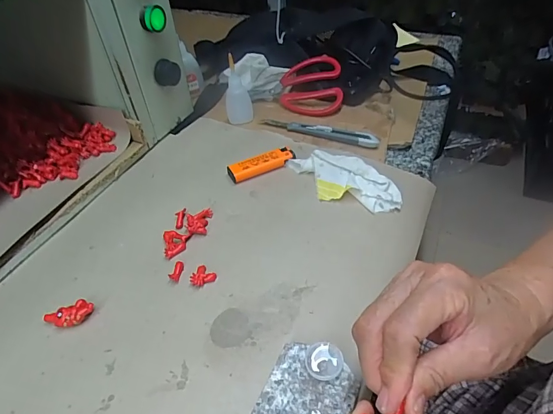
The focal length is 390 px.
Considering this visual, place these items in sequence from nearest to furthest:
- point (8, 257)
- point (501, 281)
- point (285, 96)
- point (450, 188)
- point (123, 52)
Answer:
point (501, 281), point (8, 257), point (123, 52), point (285, 96), point (450, 188)

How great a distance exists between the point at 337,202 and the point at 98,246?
25.2 cm

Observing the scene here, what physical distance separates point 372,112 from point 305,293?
308 mm

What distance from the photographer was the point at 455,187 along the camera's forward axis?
1.60 meters

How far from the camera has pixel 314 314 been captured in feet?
1.08

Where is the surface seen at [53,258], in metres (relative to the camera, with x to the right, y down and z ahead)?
(-0.226, 0.052, 0.392)

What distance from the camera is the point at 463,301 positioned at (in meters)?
0.21

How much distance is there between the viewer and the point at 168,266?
0.37m

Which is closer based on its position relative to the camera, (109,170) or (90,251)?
(90,251)

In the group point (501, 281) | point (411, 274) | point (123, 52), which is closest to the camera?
point (411, 274)

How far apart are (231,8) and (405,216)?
2115 mm

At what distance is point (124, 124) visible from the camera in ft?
1.58

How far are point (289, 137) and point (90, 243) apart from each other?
0.870ft

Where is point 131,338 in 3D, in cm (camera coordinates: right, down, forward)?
(-12.0, 10.9, 32.1)

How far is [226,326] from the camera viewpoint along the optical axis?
1.066ft

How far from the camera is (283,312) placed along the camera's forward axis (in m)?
0.33

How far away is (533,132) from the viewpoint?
137.5 cm

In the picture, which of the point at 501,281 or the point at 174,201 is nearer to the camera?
the point at 501,281

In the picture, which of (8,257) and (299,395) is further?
(8,257)

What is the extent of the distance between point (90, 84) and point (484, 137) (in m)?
1.56

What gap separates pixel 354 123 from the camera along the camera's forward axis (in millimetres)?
527

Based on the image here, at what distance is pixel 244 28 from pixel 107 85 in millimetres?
264

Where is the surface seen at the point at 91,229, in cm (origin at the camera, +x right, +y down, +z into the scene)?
(-20.0, 2.4, 42.0)
